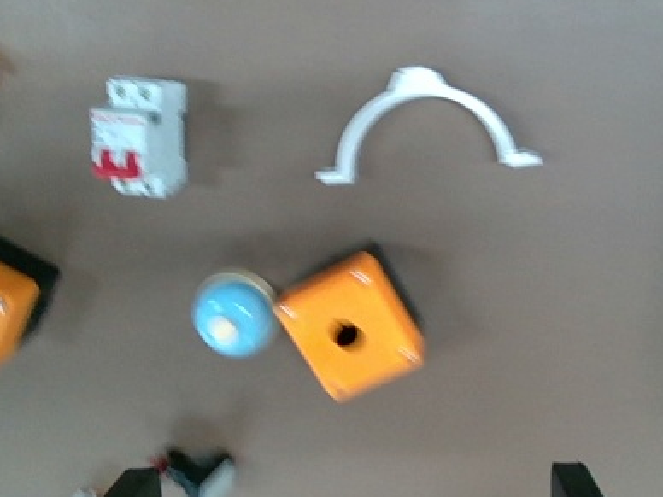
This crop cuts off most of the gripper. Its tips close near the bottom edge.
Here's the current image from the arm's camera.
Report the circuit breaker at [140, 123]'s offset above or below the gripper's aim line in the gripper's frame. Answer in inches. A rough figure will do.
Move the gripper 4in up.

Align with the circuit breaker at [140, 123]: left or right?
It's left for the circuit breaker at [140, 123].

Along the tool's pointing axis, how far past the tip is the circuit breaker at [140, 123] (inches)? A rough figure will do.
Around 11in forward.

